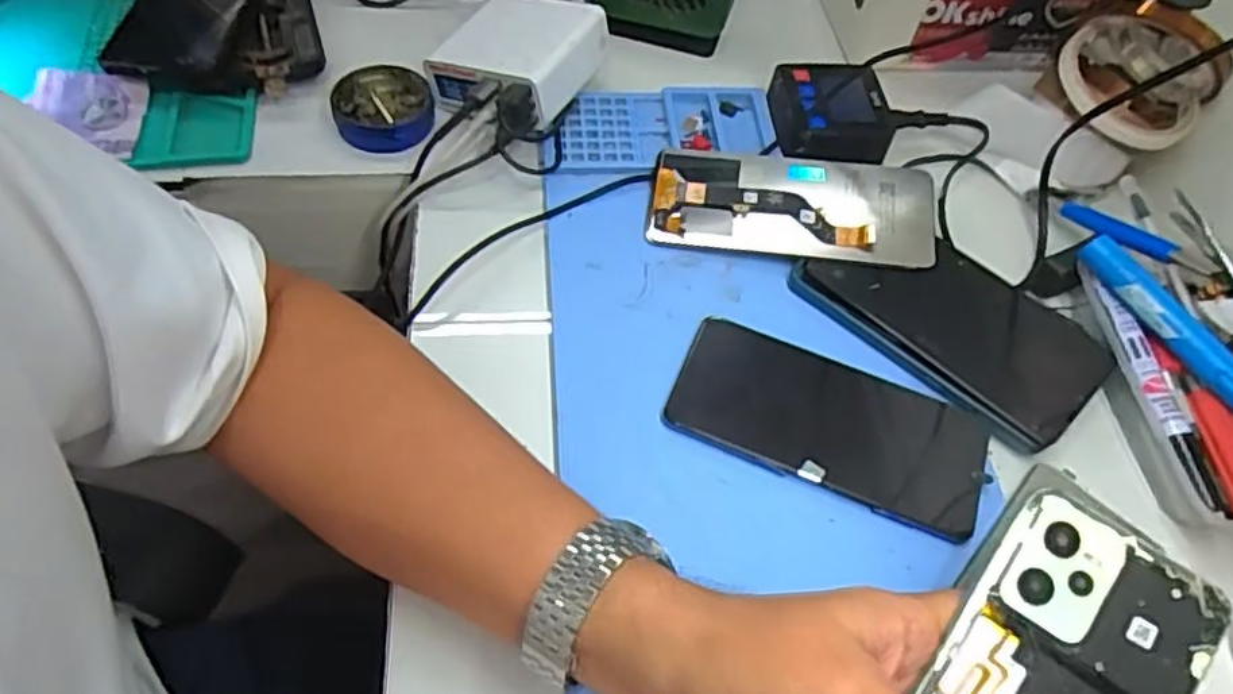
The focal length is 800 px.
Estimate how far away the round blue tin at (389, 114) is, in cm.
50.8
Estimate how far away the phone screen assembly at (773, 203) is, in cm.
47.2
